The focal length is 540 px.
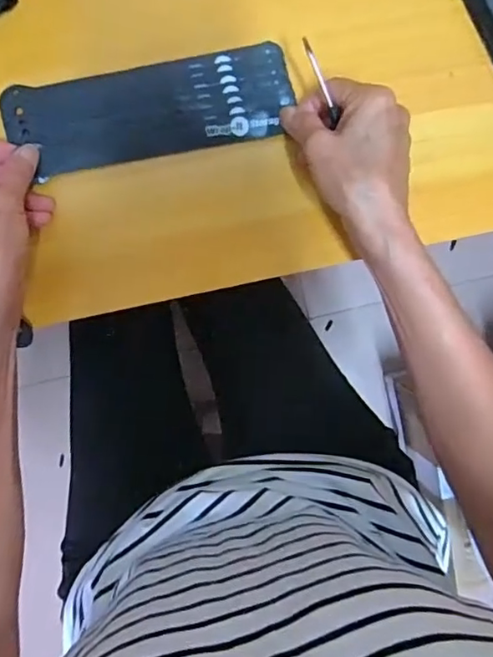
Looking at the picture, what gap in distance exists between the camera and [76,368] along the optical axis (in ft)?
1.610

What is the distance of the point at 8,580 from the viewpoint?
325mm

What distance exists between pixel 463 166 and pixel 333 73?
4.71 inches

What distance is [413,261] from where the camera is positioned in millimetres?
314

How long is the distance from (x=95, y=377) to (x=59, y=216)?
176mm

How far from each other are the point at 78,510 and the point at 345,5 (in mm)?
473

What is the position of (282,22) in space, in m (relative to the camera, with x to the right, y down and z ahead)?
(0.026, -0.221, 0.376)

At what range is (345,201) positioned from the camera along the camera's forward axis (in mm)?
315

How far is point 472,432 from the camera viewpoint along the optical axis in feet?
1.084

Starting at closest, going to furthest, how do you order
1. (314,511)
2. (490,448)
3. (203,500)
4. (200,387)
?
(490,448) → (314,511) → (203,500) → (200,387)

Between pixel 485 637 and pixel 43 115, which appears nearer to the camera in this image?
pixel 485 637

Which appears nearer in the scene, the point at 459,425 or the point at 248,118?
the point at 459,425

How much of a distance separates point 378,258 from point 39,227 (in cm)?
23.0

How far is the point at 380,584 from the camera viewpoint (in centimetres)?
26.9

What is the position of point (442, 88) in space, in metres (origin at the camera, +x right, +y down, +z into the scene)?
(0.145, -0.179, 0.389)

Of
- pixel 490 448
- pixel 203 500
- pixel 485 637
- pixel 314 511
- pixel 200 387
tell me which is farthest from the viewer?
pixel 200 387

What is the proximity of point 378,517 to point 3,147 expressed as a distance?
387 mm

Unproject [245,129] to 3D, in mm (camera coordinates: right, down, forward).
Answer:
(-1, -142, 375)

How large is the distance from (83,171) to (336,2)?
22.0cm

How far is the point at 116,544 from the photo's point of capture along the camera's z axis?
0.421 meters

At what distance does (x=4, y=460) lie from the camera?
32.7 cm

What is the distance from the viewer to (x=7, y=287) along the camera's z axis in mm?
315
